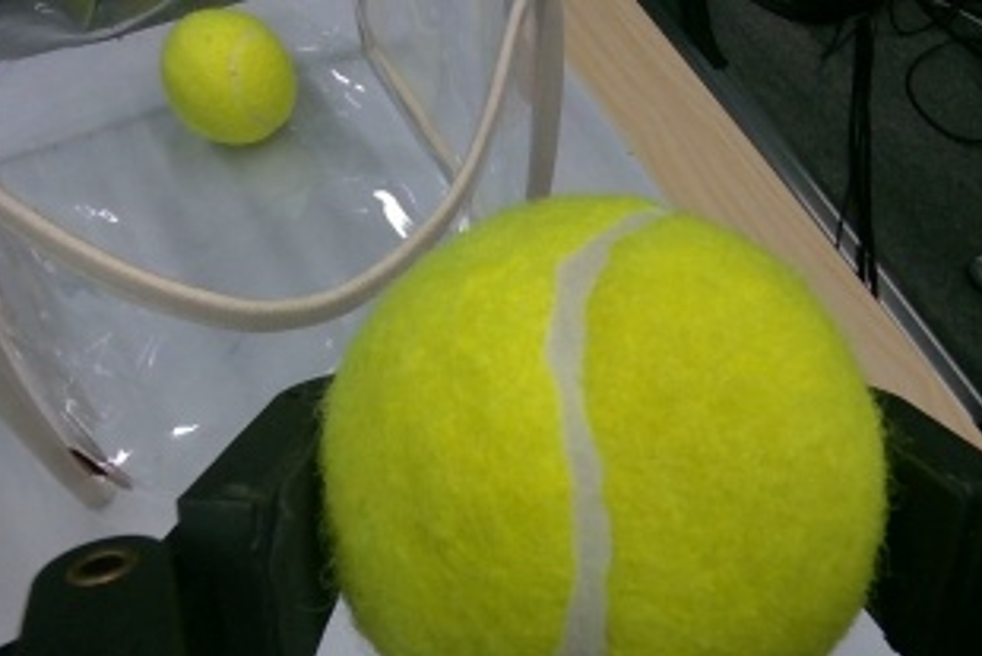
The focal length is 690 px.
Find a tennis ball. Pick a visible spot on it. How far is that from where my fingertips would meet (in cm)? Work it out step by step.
Where the fingertips would meet: at (579, 419), depth ≈ 11.2 cm
Tennis ball: at (603, 461), depth ≈ 6.0 cm
Ahead = object depth - fingertip depth = 6.0 - 11.2 = -5.2 cm
Right of the fingertips ≈ -0.2 cm
Down from the fingertips ≈ 0.1 cm
Distance = sqrt(ahead^2 + right^2 + down^2) = sqrt((-5.2)^2 + (-0.2)^2 + 0.1^2) = 5.2 cm
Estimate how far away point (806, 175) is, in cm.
133.2
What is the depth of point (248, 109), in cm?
35.5
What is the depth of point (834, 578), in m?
0.064
